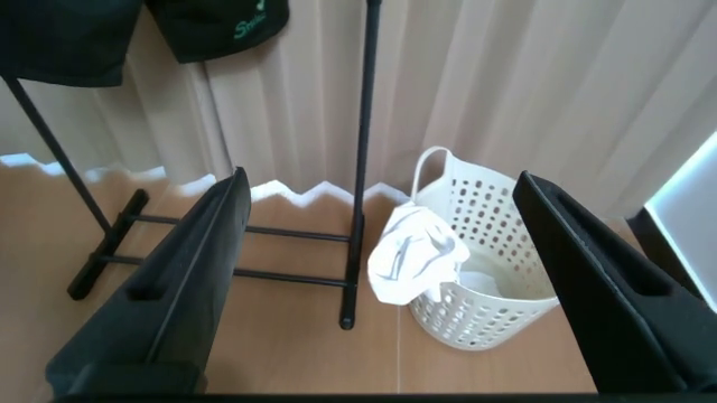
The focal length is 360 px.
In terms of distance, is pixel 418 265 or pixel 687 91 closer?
pixel 418 265

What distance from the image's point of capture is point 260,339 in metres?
0.930

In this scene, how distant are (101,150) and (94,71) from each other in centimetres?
78.8

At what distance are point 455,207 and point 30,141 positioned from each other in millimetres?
1434

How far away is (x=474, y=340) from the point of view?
86.0 cm

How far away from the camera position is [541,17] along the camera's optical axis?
2.729 feet

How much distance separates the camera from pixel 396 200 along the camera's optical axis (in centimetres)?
131.4

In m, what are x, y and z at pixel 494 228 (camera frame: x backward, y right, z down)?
(-1.043, 0.405, 0.074)

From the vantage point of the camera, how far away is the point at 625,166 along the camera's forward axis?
113.0cm

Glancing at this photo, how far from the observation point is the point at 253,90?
3.456 feet

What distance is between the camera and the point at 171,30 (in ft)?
2.315

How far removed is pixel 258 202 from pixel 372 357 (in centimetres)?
66.3

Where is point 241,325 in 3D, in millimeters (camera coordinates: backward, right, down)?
(-954, -302, 324)

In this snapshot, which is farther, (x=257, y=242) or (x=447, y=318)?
(x=257, y=242)

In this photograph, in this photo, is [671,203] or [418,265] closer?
[418,265]

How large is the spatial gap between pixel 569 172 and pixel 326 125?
0.811 metres

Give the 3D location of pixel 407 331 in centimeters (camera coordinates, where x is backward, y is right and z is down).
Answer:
(-96.9, 14.1, 34.7)

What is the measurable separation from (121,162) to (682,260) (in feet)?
5.980

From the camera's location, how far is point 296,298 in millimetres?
1020

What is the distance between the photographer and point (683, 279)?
1.038 meters

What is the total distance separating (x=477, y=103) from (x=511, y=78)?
0.109m
